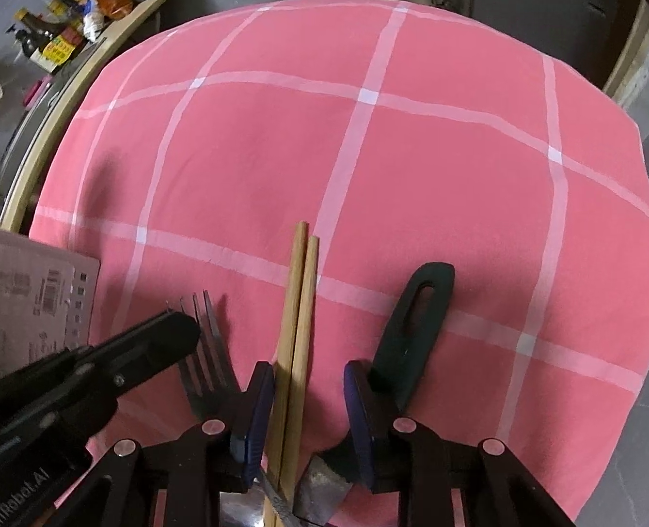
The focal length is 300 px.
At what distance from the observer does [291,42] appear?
0.434 feet

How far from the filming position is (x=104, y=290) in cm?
13.3

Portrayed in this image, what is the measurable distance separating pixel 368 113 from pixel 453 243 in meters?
0.067

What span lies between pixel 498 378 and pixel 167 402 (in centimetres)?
13.7

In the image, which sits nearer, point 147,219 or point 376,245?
point 376,245

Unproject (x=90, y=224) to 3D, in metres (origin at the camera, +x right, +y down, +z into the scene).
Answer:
(-0.146, -0.029, 0.145)

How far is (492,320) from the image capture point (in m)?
0.091

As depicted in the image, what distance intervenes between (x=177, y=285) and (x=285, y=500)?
10.3 centimetres

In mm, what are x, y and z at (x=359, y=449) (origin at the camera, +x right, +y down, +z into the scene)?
(11, 54, 74)

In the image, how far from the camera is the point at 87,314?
0.135 metres

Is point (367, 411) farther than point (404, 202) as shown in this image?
No

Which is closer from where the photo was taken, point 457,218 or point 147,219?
point 457,218

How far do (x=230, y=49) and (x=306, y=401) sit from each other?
189 mm

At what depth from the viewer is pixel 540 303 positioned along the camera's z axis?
88mm

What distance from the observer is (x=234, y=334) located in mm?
111

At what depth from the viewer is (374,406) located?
81 millimetres

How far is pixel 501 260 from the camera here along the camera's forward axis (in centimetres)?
9.5
